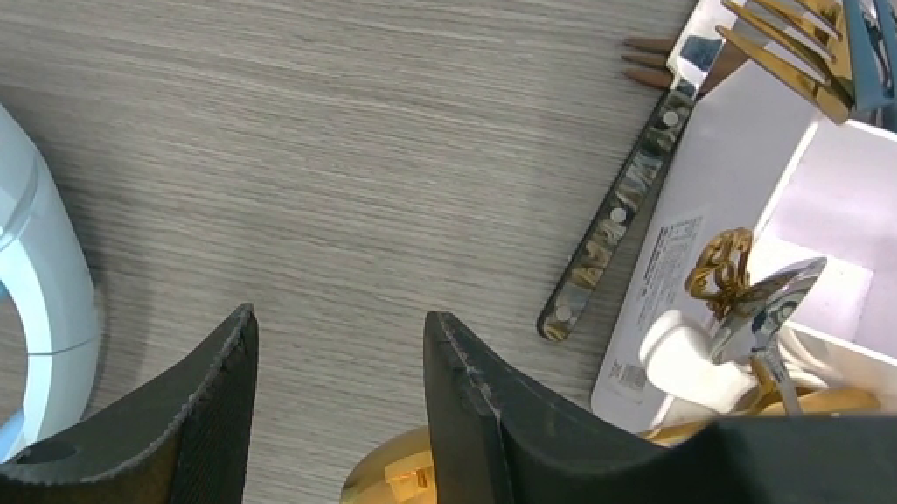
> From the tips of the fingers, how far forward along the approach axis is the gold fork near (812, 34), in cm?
Roughly 5.2 centimeters
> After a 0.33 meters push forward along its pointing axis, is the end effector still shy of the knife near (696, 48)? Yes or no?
No
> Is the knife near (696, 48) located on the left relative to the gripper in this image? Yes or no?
No
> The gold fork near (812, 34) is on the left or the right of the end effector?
Right
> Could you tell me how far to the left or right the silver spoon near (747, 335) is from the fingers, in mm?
Right: 95 millimeters
